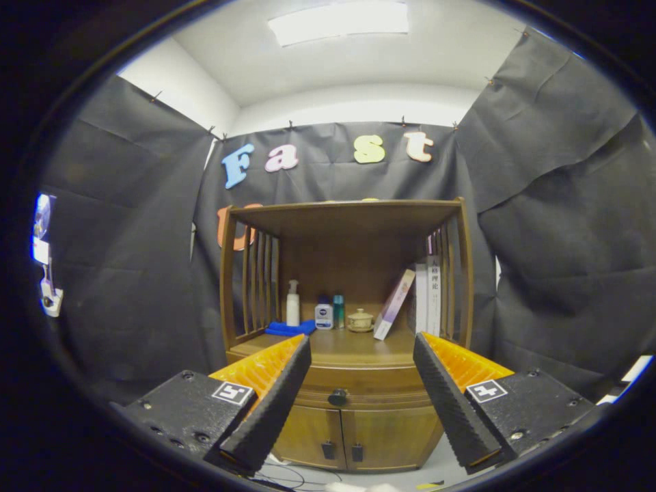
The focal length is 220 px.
Operator: which one closer to camera, the point at (260,287) or the point at (206,329)?
Robot: The point at (260,287).
Operator: whats closer to the camera the point at (477,269) or the point at (493,391)
Robot: The point at (493,391).
Operator: Compute the depth of the point at (527,175) in camera coordinates. Report lengths in inches.
Robot: 22.5 in.
Operator: Need the closer of the point at (277,201) and the point at (371,404) to the camera.
Robot: The point at (371,404).
Operator: How far does the point at (527,175) sit from the point at (371,404)? Report lengths in inches.
Robot: 41.9 in.
